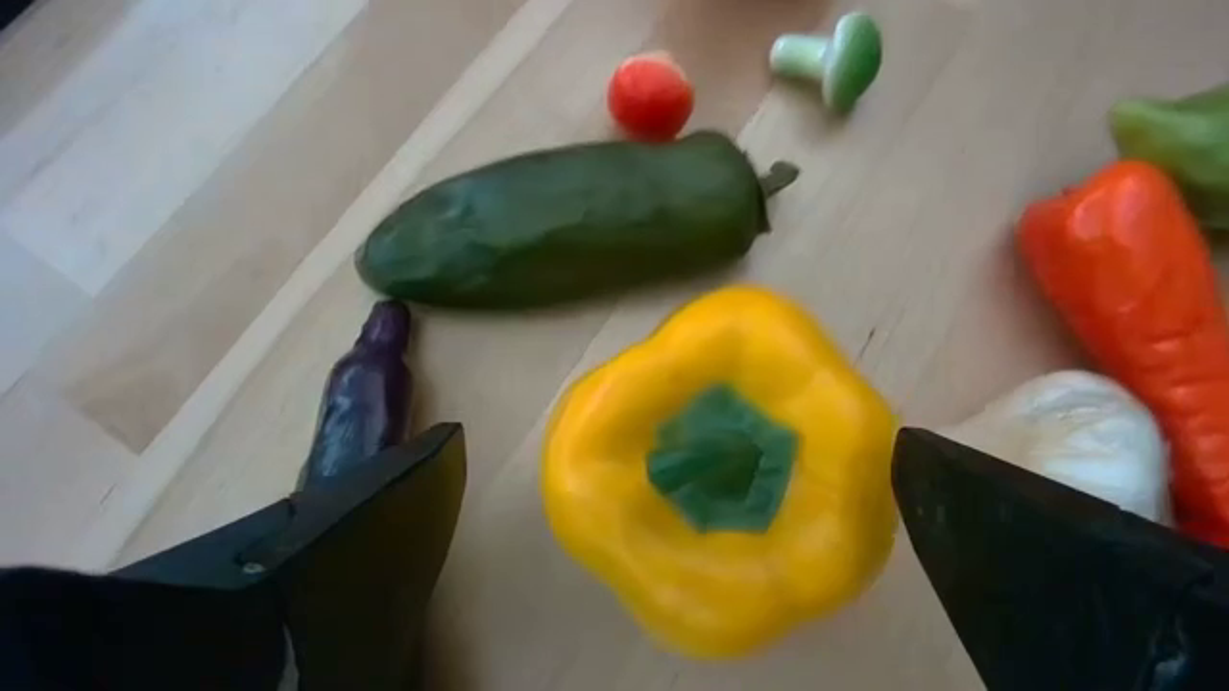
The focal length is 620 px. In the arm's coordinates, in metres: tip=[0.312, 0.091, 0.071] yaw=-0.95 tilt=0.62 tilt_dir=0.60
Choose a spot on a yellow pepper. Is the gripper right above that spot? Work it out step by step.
Yellow pepper: pixel (719, 461)
Going straight down, the gripper lands at: (673, 463)
Gap right in the picture ≈ 0.008 m
Gap up in the picture ≈ 0.001 m
Picture right, in the arm's axes = (cos(yaw), sin(yaw)) = (cos(-0.95), sin(-0.95)) = (0.582, -0.813)
Picture up, in the arm's axes = (-sin(yaw), cos(yaw)) = (0.813, 0.582)
Move = gap right × picture right + gap up × picture up = 0.008 × (0.582, -0.813) + 0.001 × (0.813, 0.582) = (0.005, -0.006) m
Goal = tip + move = (0.312, 0.091) + (0.005, -0.006) = (0.317, 0.085) m
Length of the move = √(0.005² + (-0.006)²) = 0.008 m
Lined up (within 0.02 m)? 0.008 < 0.02, so yes
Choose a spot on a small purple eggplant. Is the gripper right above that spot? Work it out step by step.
Small purple eggplant: pixel (363, 392)
Going straight down, the gripper lands at: (673, 463)
Gap right in the picture ≈ -0.079 m
Gap up in the picture ≈ 0.023 m
Picture right, in the arm's axes = (cos(yaw), sin(yaw)) = (cos(-0.95), sin(-0.95)) = (0.582, -0.813)
Picture up, in the arm's axes = (-sin(yaw), cos(yaw)) = (0.813, 0.582)
Move = gap right × picture right + gap up × picture up = -0.079 × (0.582, -0.813) + 0.023 × (0.813, 0.582) = (-0.027, 0.078) m
Goal = tip + move = (0.312, 0.091) + (-0.027, 0.078) = (0.285, 0.169) m
Length of the move = √((-0.027)² + 0.078²) = 0.083 m
Lined up (within 0.02 m)? 0.083 ≥ 0.02, so no
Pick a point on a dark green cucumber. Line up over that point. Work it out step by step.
Dark green cucumber: pixel (567, 221)
Going straight down, the gripper lands at: (673, 463)
Gap right in the picture ≈ -0.025 m
Gap up in the picture ≈ 0.070 m
Picture right, in the arm's axes = (cos(yaw), sin(yaw)) = (cos(-0.95), sin(-0.95)) = (0.582, -0.813)
Picture up, in the arm's axes = (-sin(yaw), cos(yaw)) = (0.813, 0.582)
Move = gap right × picture right + gap up × picture up = -0.025 × (0.582, -0.813) + 0.070 × (0.813, 0.582) = (0.042, 0.061) m
Goal = tip + move = (0.312, 0.091) + (0.042, 0.061) = (0.354, 0.152) m
Length of the move = √(0.042² + 0.061²) = 0.074 m
Lined up before moving (within 0.02 m)? 0.074 ≥ 0.02, so no
